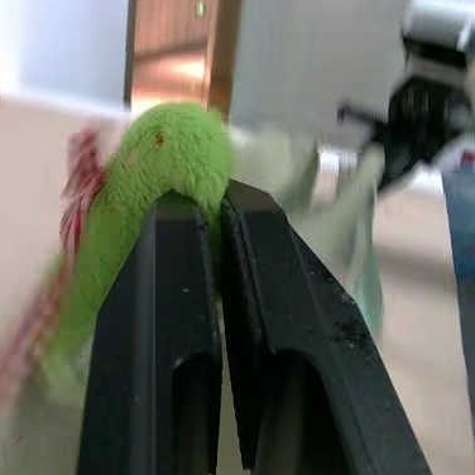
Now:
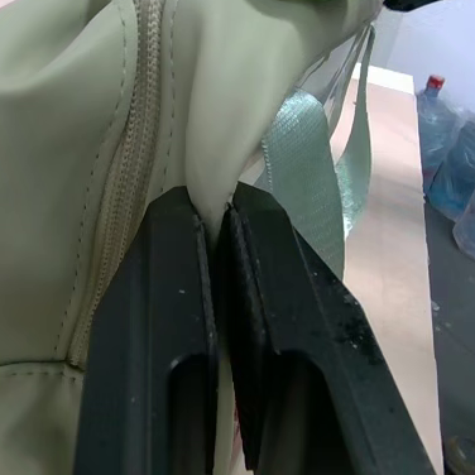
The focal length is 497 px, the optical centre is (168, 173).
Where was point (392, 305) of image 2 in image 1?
[425, 424]
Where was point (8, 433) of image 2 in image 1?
out of view
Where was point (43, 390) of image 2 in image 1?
out of view
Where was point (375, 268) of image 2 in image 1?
[409, 386]
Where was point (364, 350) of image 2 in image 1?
on the gripper
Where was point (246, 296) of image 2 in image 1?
on the gripper
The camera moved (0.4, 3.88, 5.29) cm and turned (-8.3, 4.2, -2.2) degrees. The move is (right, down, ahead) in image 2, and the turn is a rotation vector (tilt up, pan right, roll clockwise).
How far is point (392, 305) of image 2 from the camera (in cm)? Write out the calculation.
Match in image 1: (425, 424)
Lens distortion: too large to triangulate
Depth by eye: about 26.4 cm
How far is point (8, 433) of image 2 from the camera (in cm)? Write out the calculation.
Match in image 1: out of view, so can't triangulate
Depth by eye: about 10.6 cm
